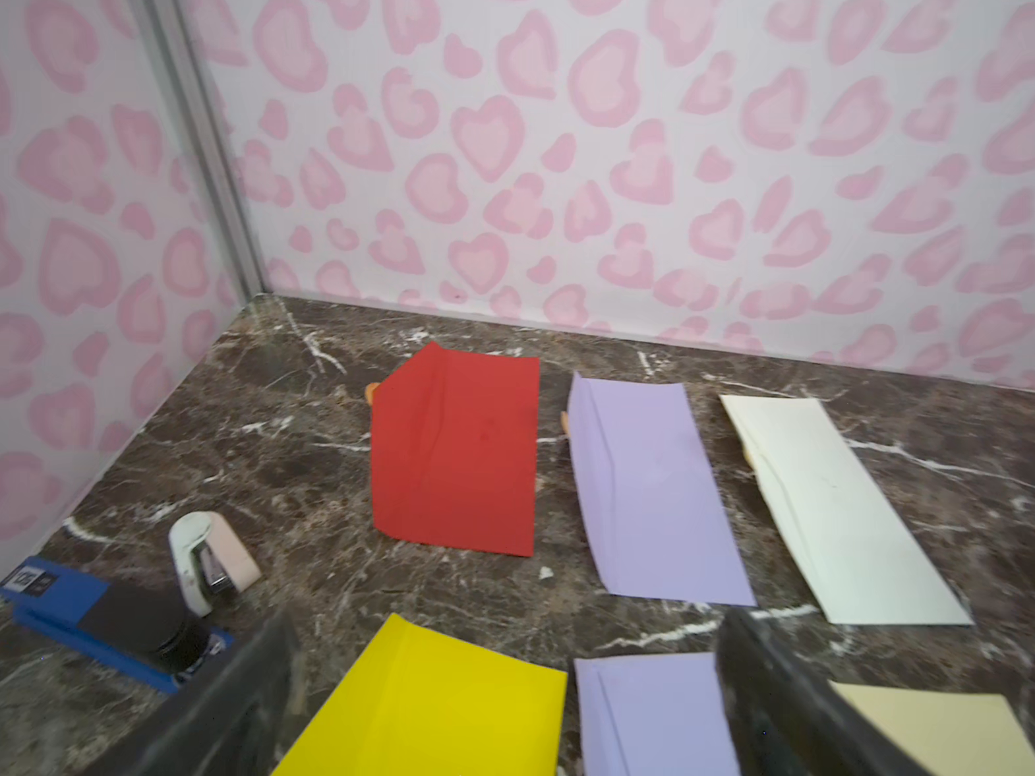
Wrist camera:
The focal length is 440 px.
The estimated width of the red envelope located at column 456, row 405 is 15 centimeters.
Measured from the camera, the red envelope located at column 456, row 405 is 44 centimeters away.
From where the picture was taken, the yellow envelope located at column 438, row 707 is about 27 centimeters away.
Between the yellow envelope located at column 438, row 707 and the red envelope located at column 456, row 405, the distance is 24 centimeters.
